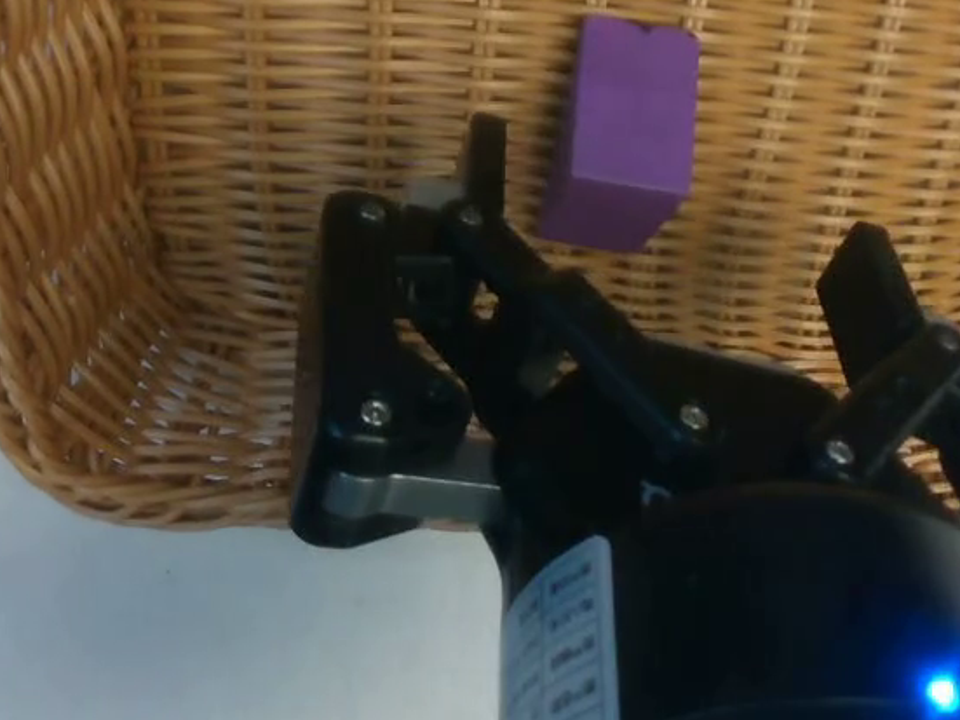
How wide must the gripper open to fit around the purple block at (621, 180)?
3cm.
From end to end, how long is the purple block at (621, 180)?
6cm.
